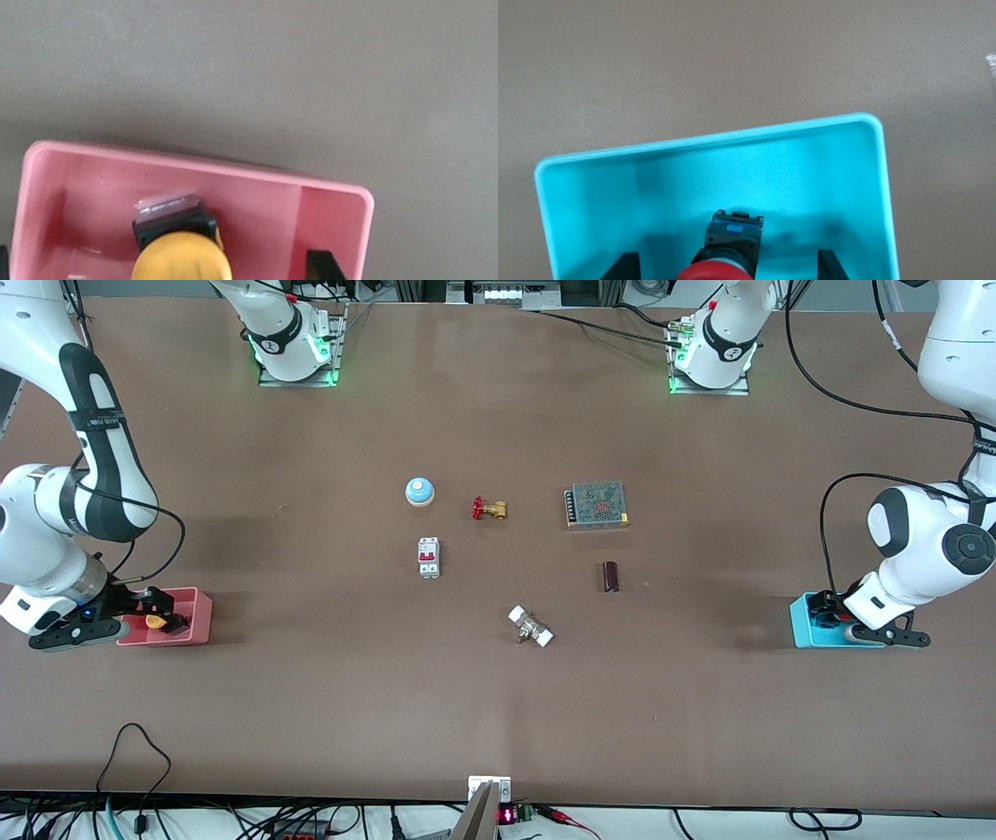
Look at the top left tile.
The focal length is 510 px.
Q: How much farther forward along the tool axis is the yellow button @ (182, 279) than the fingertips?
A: The along-axis distance from the fingertips to the yellow button @ (182, 279) works out to 1.1 in.
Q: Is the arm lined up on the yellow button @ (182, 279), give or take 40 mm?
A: yes
